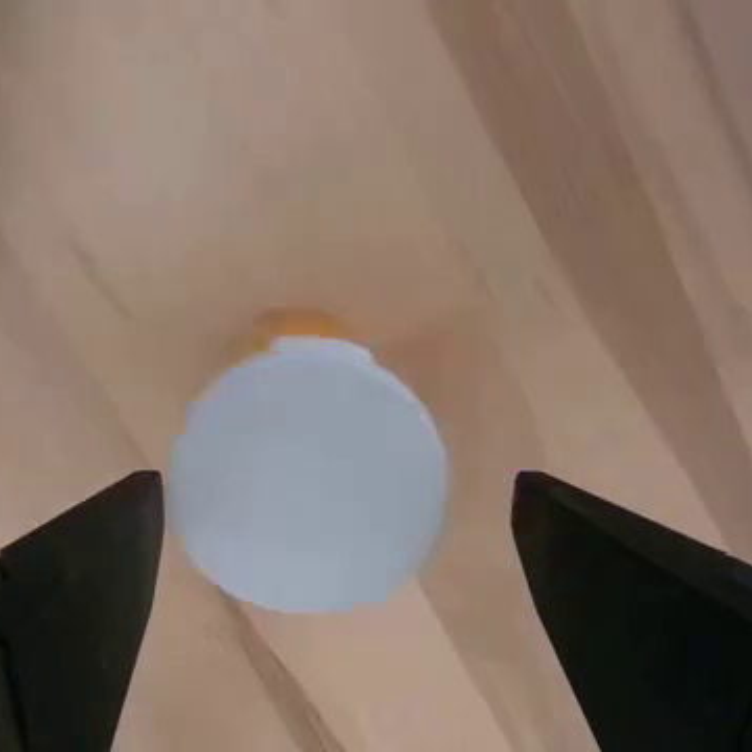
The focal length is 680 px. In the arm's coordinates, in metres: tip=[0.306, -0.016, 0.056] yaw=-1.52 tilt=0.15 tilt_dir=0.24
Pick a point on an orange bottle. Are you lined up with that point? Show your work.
Orange bottle: at (308, 479)
Spot straight below the gripper: (348, 496)
Error right in the picture ≈ -0.007 m
Error up in the picture ≈ 0.003 m
Picture right, in the arm's axes = (cos(yaw), sin(yaw)) = (cos(-1.52), sin(-1.52)) = (0.051, -0.999)
Picture up, in the arm's axes = (-sin(yaw), cos(yaw)) = (0.999, 0.051)
Move = error right * picture right + error up * picture up = -0.007 * (0.051, -0.999) + 0.003 * (0.999, 0.051) = (0.003, 0.007) m
Goal = tip + move = (0.306, -0.016) + (0.003, 0.007) = (0.309, -0.009) m
Distance to move = sqrt(0.003^2 + 0.007^2) = 0.008 m
Lined up (within 0.02 m)? 0.008 < 0.02, so yes
